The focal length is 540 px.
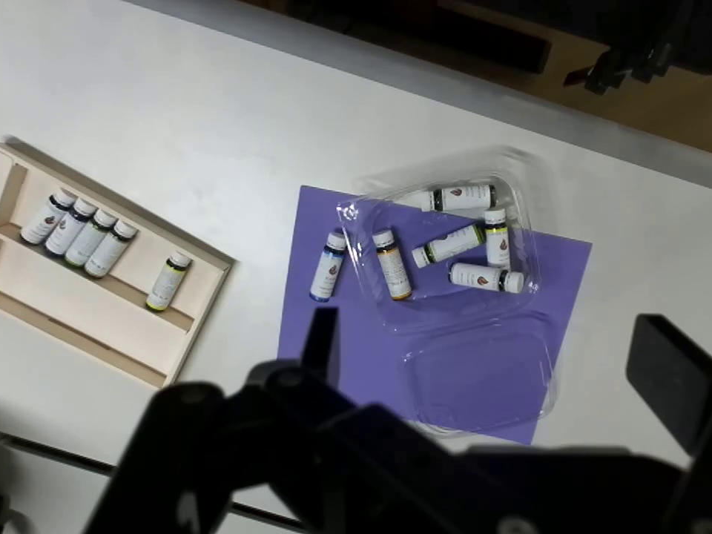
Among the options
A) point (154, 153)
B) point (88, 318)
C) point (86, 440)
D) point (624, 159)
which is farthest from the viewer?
point (86, 440)

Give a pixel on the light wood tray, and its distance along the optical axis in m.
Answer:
[78,297], 0.668 m

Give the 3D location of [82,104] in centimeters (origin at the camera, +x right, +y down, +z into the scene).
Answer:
(-29.4, -17.6, 60.5)

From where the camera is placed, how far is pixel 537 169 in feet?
1.875

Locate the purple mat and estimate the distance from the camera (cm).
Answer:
(368, 356), 65.0 cm

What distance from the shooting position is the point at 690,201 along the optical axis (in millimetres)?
564

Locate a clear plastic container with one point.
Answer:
(391, 316)

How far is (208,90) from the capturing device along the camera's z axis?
586mm

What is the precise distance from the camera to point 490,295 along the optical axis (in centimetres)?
60.8

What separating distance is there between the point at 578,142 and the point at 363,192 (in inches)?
9.26

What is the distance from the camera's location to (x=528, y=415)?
25.52 inches

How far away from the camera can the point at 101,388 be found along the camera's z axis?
0.703m

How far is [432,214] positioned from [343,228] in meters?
0.100

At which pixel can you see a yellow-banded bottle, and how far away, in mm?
(168,281), 627 mm

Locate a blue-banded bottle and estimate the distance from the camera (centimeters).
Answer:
[329, 268], 60.2 centimeters

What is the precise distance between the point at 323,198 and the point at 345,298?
0.118 metres

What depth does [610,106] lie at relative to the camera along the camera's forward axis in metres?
1.498

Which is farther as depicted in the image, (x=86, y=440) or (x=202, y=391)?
(x=86, y=440)

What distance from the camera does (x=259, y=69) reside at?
57.4 centimetres

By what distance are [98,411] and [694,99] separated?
63.78 inches

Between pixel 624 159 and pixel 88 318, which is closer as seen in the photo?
pixel 624 159

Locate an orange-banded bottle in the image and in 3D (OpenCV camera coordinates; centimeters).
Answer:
(393,265), at (4.2, -0.1, 59.5)

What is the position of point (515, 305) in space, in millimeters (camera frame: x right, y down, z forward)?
(182, 44, 610)
